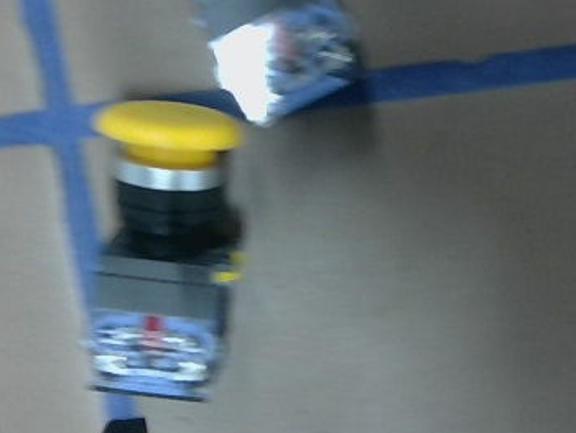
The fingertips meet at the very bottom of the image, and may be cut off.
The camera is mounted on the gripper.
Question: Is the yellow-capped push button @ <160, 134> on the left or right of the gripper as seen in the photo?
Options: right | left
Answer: left

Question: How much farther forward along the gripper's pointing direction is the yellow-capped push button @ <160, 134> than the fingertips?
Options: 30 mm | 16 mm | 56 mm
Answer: 56 mm

